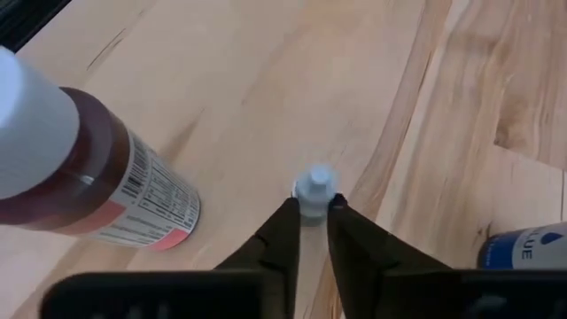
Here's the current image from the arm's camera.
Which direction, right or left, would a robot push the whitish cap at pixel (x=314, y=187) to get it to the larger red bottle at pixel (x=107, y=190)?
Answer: Left
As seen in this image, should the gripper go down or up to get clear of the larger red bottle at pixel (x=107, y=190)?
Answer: Down
